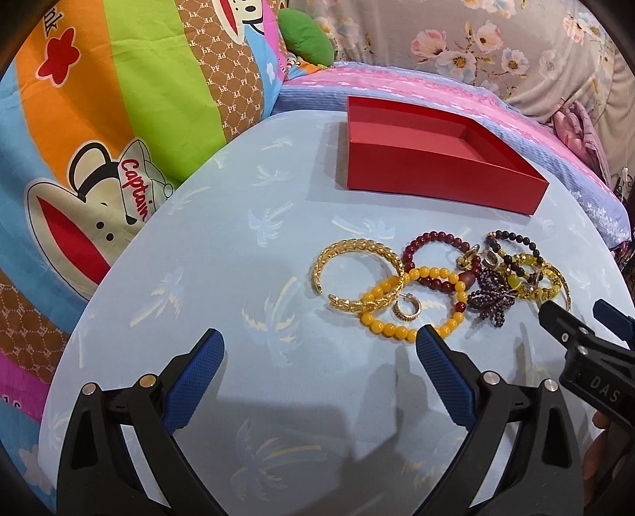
Q1. Is the surface at (125, 348) more in the foreground than the surface at (283, 231)? Return a boolean.
A1. true

Q2. Depth check: is the surface at (360, 183) in front of the surface at (309, 122) from the camera's point of view? Return a boolean.
A2. true

Q3. I want to know how far the surface at (315, 277) is from the camera. Use centimetres. Round it. Reply in plain English.
A3. I'd say 16 cm.

Q4. Tell me the distance from the viewpoint to the surface at (124, 239). Use centimetres. Round it. Reply in plain English.
A4. Depth: 21 cm.

Q5. Distance, the surface at (309, 122) to the surface at (315, 277)? Use centimetres. Round it. Reply in plain English.
A5. ~33 cm

Q6. I want to know how far the surface at (335, 90) is from the camera. Use centimetres. Round it. Reply in plain English.
A6. 46 cm from the camera.

